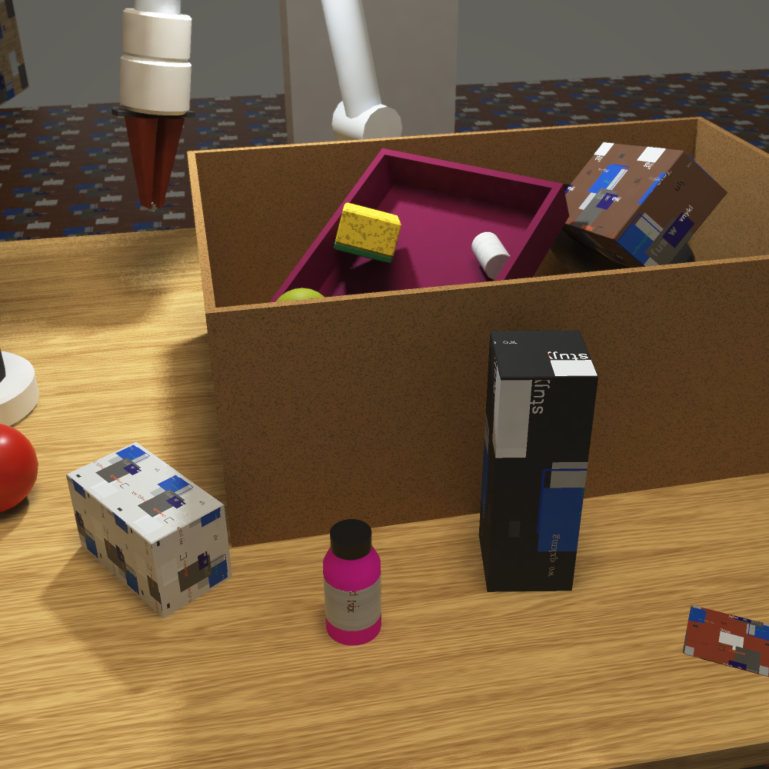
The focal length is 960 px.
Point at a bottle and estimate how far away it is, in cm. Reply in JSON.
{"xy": [352, 584], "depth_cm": 68.5}
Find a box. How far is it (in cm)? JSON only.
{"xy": [639, 203], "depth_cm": 85.1}
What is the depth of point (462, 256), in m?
0.957
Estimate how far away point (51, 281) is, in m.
1.277
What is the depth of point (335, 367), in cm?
74.5
